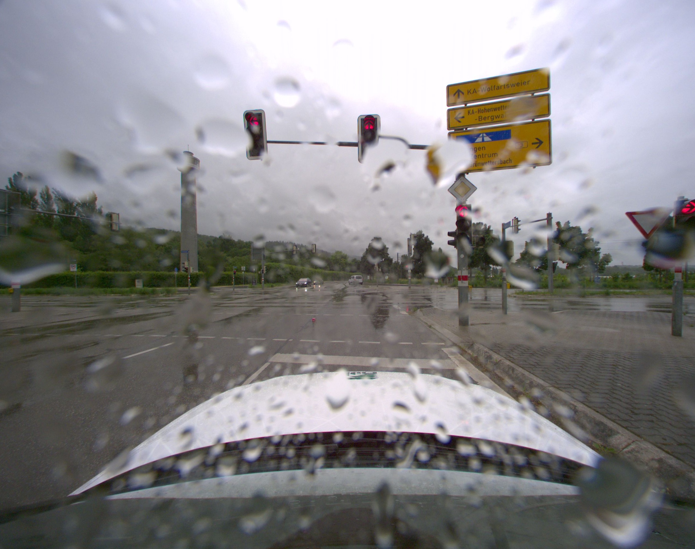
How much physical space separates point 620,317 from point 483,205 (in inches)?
245

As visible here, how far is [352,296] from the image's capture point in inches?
757

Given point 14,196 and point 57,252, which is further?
point 57,252

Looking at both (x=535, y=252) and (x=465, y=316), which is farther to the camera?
(x=535, y=252)

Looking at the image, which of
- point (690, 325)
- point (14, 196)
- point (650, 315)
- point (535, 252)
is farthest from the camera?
point (535, 252)

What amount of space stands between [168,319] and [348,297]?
11.0m

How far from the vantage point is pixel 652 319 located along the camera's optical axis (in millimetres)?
8141

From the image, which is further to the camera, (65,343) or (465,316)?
(465,316)

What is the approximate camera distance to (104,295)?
26144 millimetres

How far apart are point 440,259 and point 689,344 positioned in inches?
211

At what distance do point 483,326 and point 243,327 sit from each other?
697cm

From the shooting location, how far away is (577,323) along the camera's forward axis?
25.3ft

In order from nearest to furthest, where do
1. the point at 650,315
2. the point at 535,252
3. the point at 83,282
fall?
the point at 650,315 → the point at 83,282 → the point at 535,252

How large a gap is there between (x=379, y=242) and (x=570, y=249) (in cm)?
3026

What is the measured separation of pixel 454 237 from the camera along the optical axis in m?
8.07

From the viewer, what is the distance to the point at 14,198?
43.6 feet

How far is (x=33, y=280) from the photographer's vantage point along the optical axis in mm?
39076

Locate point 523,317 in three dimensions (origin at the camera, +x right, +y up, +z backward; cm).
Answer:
(579, -149, -880)

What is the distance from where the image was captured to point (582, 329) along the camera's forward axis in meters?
6.89

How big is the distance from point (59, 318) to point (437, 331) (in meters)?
14.9

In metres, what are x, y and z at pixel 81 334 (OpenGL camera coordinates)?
(-7.67, -1.73, -7.37)

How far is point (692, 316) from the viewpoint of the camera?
8406 millimetres

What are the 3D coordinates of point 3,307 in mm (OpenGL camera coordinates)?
(-19210, -1856, -14316)
